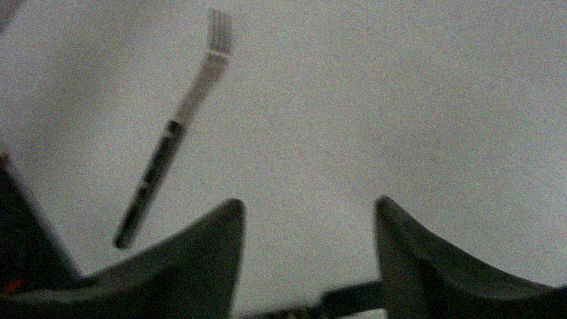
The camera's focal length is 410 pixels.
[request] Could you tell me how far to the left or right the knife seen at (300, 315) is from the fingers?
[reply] Roughly 0.9 centimetres left for the knife seen at (300, 315).
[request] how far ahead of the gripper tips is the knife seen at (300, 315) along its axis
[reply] I'd say 0.8 centimetres.
